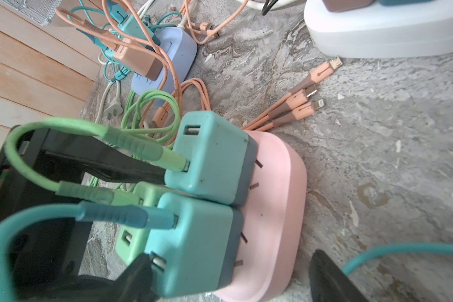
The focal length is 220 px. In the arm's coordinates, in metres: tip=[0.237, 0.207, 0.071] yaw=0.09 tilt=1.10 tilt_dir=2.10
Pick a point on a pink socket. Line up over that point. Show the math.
Pink socket: at (269, 219)
Going straight down, the gripper lands at: (256, 262)
Offset right in the image ≈ 0.009 m
Offset up in the image ≈ 0.019 m
Image right, in the arm's axes = (cos(yaw), sin(yaw)) = (cos(0.09), sin(0.09)) = (0.996, 0.090)
Image up, in the arm's axes = (-sin(yaw), cos(yaw)) = (-0.090, 0.996)
Move = offset right × image right + offset up × image up = 0.009 × (0.996, 0.090) + 0.019 × (-0.090, 0.996) = (0.007, 0.020) m
Goal = tip + move = (0.237, 0.207) + (0.007, 0.020) = (0.244, 0.227) m
Distance to move = √(0.007² + 0.020²) = 0.021 m
Lined up before the move (within 0.02 m)? 0.021 ≥ 0.02, so no
